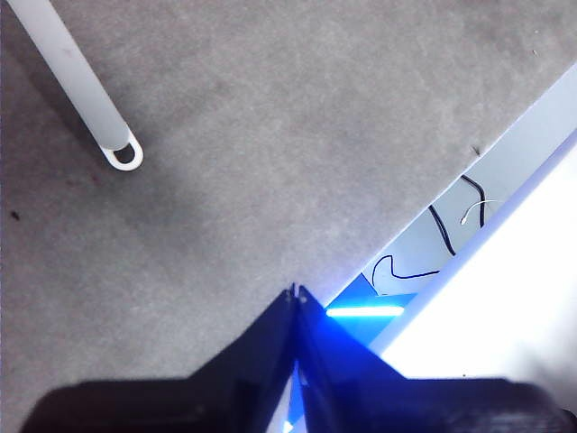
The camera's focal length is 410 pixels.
For this image, is the camera closer to the point at column 433, row 59 or not, when compared with the point at column 337, row 180? Answer yes or no. No.
In this photo, does the point at column 542, row 351 lie less than 50 cm from the point the shot was taken from? Answer yes or no. Yes.
How far do you reckon the point at column 463, row 401 is from the point at column 267, row 180 (centimeters)? Digits only. 21.8
Along the viewing direction, how far away is the point at column 104, row 335 (centimeters)? Digits only. 21.8
Tell me the distance between the camera and the point at column 463, row 401. Measure in centimeters. Digits only. 5.3
distance camera the point at column 267, row 180
Measure in centimeters. Digits only. 26.3
